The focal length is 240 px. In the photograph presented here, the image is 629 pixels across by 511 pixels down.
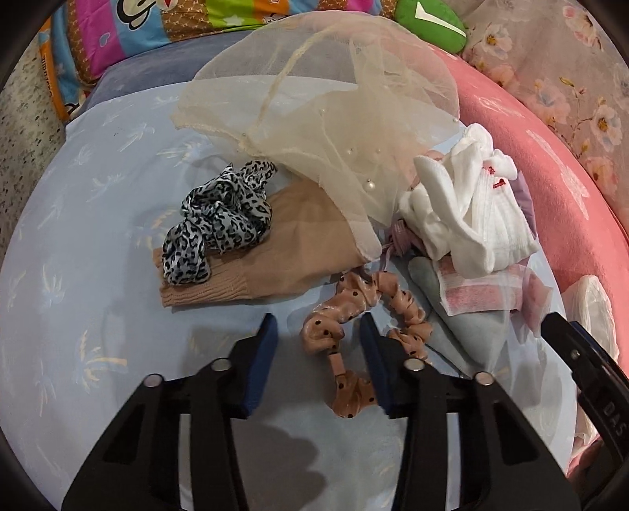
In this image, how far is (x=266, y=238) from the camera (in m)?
0.130

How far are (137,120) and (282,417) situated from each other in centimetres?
32.8

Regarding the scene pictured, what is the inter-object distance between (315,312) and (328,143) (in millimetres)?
84

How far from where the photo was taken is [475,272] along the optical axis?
100 millimetres

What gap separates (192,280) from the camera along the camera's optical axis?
10.7cm

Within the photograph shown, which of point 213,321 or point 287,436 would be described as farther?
point 213,321

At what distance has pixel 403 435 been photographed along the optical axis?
101 mm

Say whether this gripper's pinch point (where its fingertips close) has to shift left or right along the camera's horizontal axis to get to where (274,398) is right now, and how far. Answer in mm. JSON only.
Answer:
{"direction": "left", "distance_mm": 22}

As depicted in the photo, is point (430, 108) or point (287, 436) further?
point (430, 108)

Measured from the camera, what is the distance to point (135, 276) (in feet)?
0.386

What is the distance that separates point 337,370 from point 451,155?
0.447 ft

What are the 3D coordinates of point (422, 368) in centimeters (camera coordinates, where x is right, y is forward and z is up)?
(3.6, 7.2, -3.9)

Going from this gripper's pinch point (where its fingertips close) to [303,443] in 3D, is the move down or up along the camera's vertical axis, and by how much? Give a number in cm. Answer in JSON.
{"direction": "down", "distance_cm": 5.9}

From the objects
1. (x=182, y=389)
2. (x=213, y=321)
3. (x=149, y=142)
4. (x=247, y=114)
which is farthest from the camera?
(x=149, y=142)

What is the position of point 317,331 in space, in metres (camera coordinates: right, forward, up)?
(-0.001, 0.110, -0.035)

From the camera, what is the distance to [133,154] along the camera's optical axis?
16.4cm

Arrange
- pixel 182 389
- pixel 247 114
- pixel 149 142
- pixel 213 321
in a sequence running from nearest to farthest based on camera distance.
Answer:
pixel 182 389
pixel 247 114
pixel 213 321
pixel 149 142

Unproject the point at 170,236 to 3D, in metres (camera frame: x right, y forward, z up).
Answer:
(-0.072, 0.101, 0.010)

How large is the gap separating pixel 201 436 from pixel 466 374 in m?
0.151

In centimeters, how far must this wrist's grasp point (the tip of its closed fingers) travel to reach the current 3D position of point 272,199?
7.7

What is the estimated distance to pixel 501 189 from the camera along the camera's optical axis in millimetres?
125

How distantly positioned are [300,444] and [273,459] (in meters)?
0.016

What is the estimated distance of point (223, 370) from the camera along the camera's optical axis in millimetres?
72

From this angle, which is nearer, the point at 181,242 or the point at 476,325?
the point at 181,242

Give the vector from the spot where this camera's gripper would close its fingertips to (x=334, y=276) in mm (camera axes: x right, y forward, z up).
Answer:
(9, 10, 24)

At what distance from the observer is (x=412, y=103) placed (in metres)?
0.126

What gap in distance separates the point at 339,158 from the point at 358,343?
0.097 m
